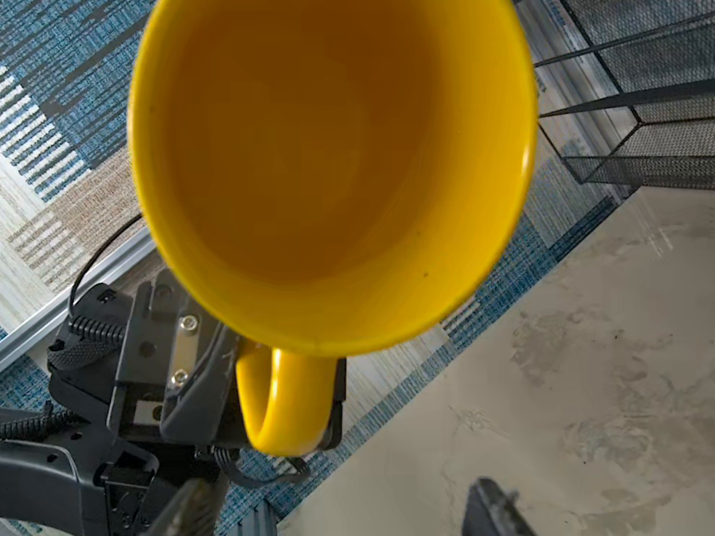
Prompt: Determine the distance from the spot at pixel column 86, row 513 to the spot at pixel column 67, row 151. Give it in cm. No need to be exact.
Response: 47 cm

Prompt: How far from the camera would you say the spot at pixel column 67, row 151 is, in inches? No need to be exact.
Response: 24 in

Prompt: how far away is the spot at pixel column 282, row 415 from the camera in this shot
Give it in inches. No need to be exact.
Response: 5 in

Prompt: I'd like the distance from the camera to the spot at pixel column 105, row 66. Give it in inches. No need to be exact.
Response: 24 in

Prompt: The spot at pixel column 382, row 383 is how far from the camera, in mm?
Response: 771 mm

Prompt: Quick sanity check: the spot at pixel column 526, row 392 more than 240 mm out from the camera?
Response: yes

